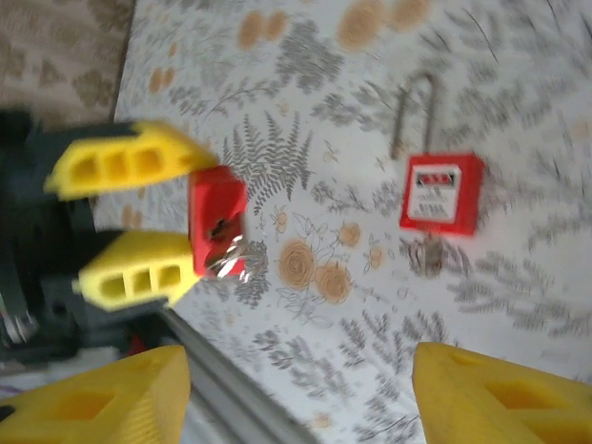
Identify whichever of the surface at 168,335 and the surface at 520,234 lies farther from the camera. the surface at 168,335
Please tell me whether the surface at 125,190 or the surface at 24,180 is farther from the camera. the surface at 125,190
Using depth, how far is the key at 227,254 from the padlock at 214,215? 0.7 inches
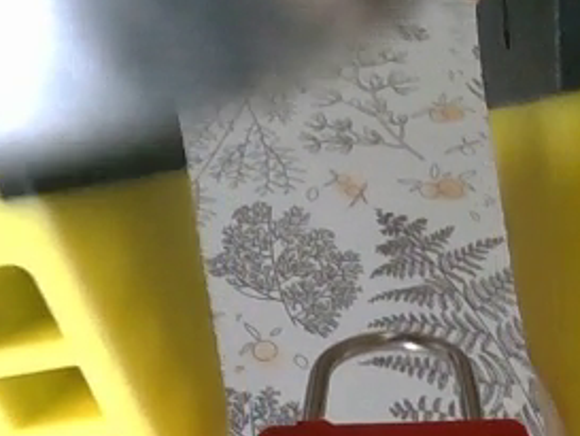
Identify whichever of the surface at 440,126 and the steel shackle at 389,369 lies farther from the camera. the surface at 440,126
Please tell me whether the surface at 534,222 or the surface at 222,271 is farther from the camera. the surface at 222,271
Using depth, how far is the steel shackle at 389,369 from the surface at 222,271? 3.1 inches
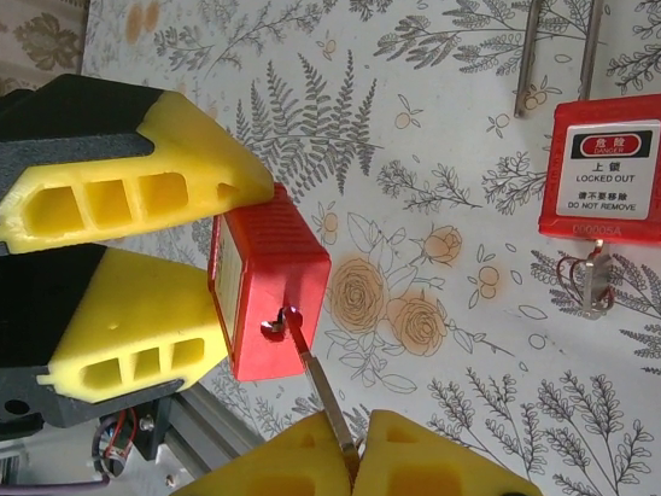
Identify whichever of the surface at 203,410 and the red padlock at 267,281 lies farther from the camera. the surface at 203,410
Please tell me whether the surface at 291,339 or the surface at 408,442 is farther from the camera. the surface at 291,339
Using depth, how far is the key at 317,378 from the surface at 203,410? 11.4 inches
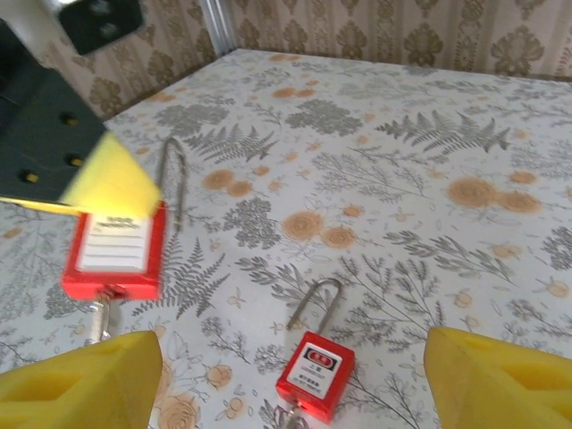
Identify whichever of the surface at 47,223 and the surface at 166,306 lies farther from the camera. the surface at 47,223
Please tell me whether the surface at 446,134 or the surface at 101,380 is farther from the camera. the surface at 446,134
Using depth, how far is the surface at 446,134 from the surface at 32,354? 19.3 inches
